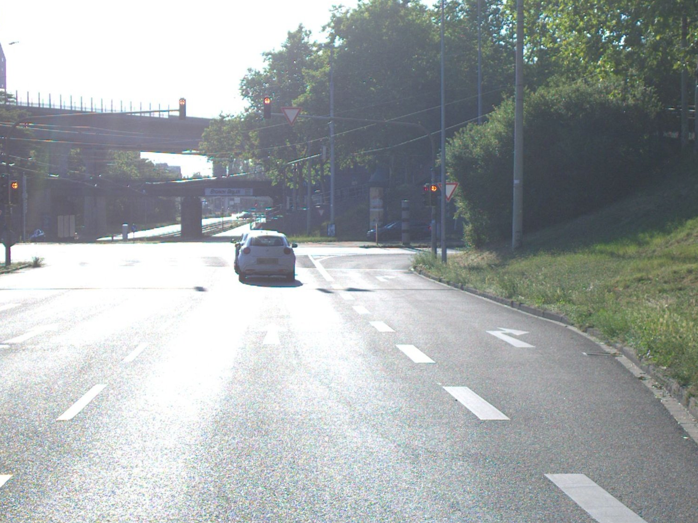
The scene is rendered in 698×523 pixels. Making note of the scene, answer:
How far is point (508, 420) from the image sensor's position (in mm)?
13047

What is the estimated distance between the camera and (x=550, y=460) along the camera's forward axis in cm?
1072

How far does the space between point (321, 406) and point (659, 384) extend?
429cm

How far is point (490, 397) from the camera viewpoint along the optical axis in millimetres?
14785

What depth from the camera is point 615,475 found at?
10182 millimetres

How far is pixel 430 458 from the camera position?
35.8ft

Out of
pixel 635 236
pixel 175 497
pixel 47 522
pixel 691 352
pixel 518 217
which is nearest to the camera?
pixel 47 522

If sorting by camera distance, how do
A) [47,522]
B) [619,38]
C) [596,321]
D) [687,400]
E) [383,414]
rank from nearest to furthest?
[47,522] < [383,414] < [687,400] < [596,321] < [619,38]

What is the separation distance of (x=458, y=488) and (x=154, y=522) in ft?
6.69

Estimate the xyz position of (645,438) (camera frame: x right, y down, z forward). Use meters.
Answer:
(2.21, 1.31, 11.93)

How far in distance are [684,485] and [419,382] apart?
6676mm

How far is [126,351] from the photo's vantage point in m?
19.8

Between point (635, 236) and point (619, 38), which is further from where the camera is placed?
point (635, 236)

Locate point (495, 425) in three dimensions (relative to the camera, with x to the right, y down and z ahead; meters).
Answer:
(1.16, 1.29, 12.73)

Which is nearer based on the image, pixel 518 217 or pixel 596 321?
pixel 596 321

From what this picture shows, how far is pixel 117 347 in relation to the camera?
2068cm

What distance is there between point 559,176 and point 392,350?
42.1m

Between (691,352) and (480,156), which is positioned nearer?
(691,352)

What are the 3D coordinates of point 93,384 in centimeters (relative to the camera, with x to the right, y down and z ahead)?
(-252, 120, 1574)

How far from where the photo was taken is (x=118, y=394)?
580 inches

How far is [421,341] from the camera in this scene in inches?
877

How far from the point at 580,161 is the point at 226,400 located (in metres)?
48.1

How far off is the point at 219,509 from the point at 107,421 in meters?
4.19
